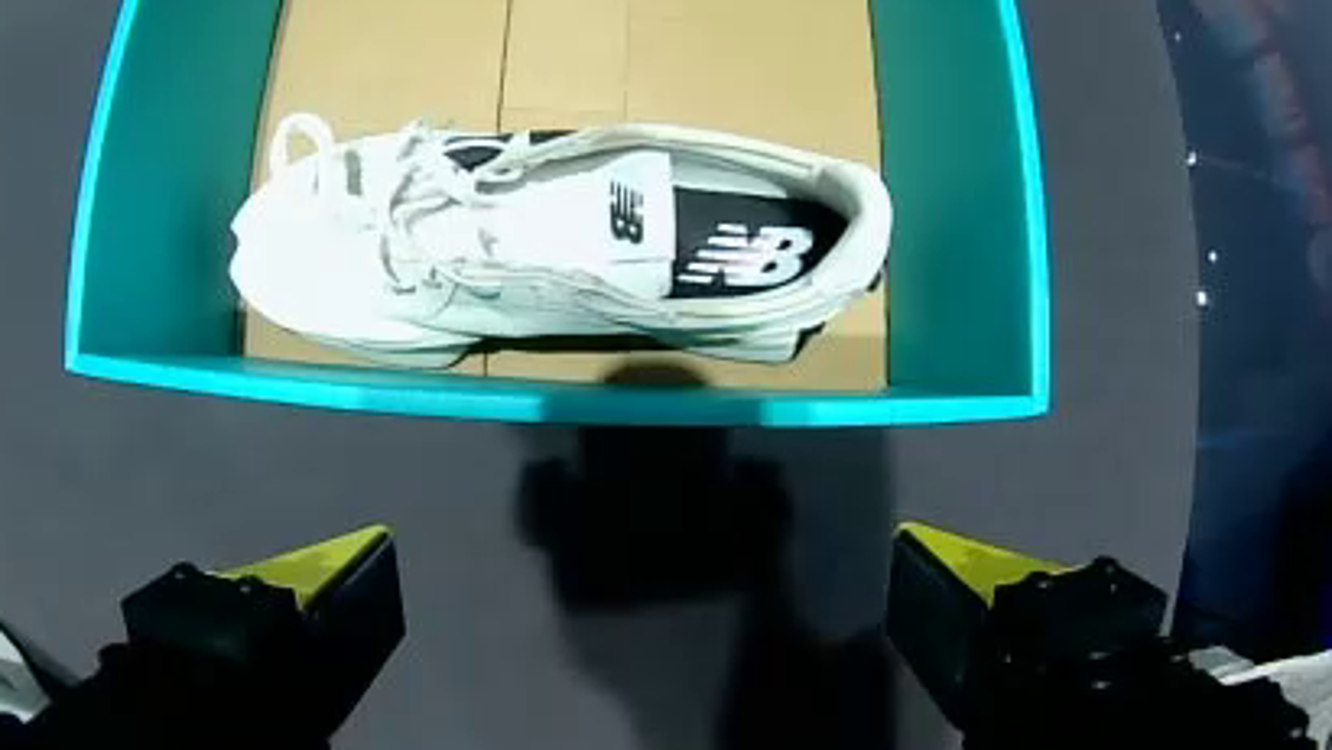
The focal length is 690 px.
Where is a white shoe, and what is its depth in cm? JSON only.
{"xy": [557, 235], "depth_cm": 24.7}
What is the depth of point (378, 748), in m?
0.313
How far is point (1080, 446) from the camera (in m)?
0.366
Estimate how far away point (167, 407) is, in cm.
32.5
